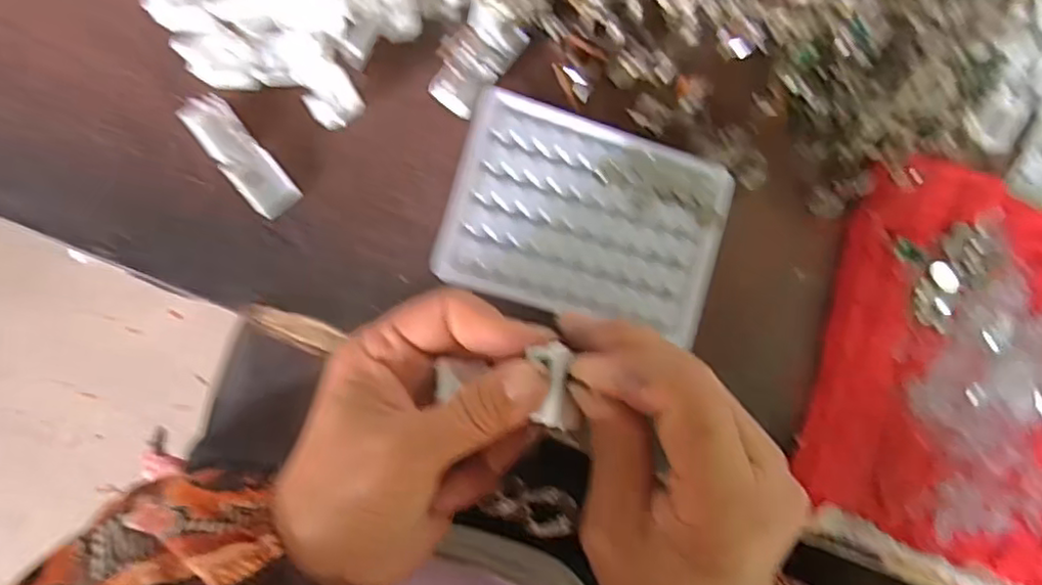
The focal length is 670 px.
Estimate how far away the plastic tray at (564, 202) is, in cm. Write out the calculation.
Opposite edges: (453, 181), (716, 256)
Actual span ≈ 13.6 cm
Span in the image = √((716 − 453)² + (256 − 181)²) = 273 px
Depth = focal length × actual span ÷ span in the image = 670 × 13.6 ÷ 273 = 33.4 cm
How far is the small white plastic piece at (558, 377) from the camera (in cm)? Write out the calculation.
Opposite edges: (554, 341), (548, 429)
Actual span ≈ 3.0 cm
Span in the image = √((554 − 548)² + (429 − 341)²) = 88 px
Depth = focal length × actual span ÷ span in the image = 670 × 3.0 ÷ 88 = 22.8 cm
